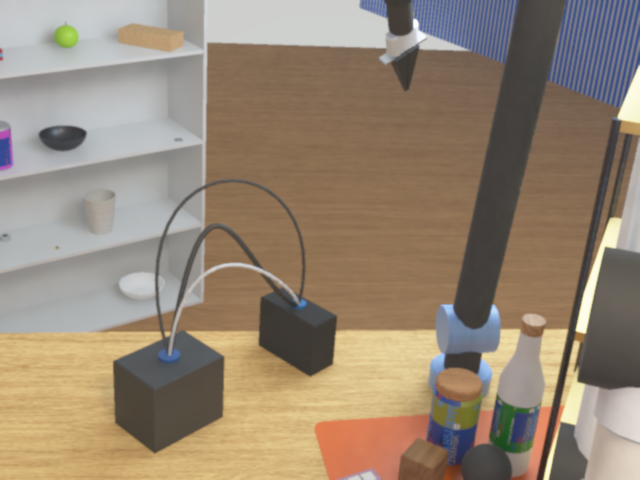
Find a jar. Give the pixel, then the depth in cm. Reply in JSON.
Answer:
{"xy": [455, 412], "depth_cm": 128.7}

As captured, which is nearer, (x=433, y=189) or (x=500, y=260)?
(x=500, y=260)

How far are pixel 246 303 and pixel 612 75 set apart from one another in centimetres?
275.3

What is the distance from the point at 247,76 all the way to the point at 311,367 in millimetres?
3613

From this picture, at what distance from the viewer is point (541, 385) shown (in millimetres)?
1269

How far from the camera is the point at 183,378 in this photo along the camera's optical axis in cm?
130.4

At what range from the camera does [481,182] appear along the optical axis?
4.287 ft

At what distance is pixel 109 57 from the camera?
2.463 meters

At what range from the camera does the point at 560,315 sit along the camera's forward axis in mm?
3000

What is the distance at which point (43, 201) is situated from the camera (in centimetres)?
271.8

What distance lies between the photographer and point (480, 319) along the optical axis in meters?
1.418

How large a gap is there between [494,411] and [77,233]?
5.514ft

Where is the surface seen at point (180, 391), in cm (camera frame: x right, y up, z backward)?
(-18.7, -20.4, -130.9)

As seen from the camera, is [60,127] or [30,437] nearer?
[30,437]

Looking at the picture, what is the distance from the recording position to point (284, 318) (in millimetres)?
1504

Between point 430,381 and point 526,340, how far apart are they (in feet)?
0.915

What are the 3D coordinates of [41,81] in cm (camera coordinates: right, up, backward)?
(-73.5, 41.8, -257.2)

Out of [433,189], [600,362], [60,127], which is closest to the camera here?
[600,362]

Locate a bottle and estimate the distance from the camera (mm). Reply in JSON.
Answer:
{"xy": [520, 397], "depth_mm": 1265}
